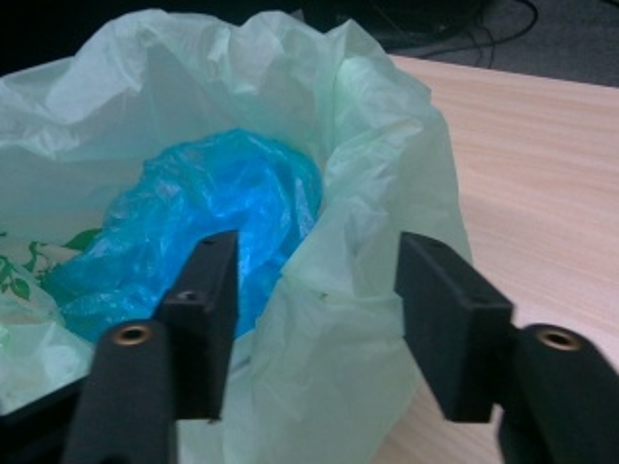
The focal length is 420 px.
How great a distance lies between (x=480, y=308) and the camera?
0.233 ft

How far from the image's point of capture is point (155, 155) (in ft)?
0.677

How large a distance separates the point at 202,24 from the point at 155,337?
0.557 ft

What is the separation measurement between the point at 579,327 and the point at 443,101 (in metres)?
0.217

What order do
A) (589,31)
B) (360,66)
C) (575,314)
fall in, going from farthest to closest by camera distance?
(589,31) > (575,314) > (360,66)

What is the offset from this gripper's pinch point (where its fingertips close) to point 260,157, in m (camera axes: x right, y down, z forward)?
(-0.023, -0.042, 0.085)

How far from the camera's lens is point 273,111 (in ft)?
0.637

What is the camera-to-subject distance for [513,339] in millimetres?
71

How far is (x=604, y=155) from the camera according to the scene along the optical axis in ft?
1.008

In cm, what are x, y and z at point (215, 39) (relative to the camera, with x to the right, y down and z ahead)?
(-4.3, -8.8, 18.9)

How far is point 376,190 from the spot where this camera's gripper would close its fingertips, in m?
0.025

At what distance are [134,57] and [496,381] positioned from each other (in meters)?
0.185

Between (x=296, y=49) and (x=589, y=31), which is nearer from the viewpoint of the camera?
(x=296, y=49)

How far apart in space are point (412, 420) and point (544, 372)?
0.192 meters

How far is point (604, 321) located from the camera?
24.2cm

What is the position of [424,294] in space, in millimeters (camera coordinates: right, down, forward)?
(23, 13, 86)

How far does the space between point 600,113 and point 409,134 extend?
0.282 metres

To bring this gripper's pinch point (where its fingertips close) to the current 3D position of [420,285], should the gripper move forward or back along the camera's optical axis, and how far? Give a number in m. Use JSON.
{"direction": "back", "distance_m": 0.025}

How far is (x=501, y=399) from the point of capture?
0.240 feet

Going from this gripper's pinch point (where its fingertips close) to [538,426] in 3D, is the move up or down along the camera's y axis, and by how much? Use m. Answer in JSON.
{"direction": "down", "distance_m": 0.020}

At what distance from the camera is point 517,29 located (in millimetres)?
1512

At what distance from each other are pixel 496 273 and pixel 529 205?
0.195 ft

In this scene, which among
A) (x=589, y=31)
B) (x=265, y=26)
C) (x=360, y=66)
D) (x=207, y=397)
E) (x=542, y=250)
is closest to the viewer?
(x=207, y=397)

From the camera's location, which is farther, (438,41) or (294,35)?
(438,41)

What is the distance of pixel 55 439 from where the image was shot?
0.057 meters

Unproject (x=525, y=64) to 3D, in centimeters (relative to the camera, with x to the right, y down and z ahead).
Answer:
(68.9, -53.8, 140.0)

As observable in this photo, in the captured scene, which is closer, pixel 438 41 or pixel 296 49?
pixel 296 49
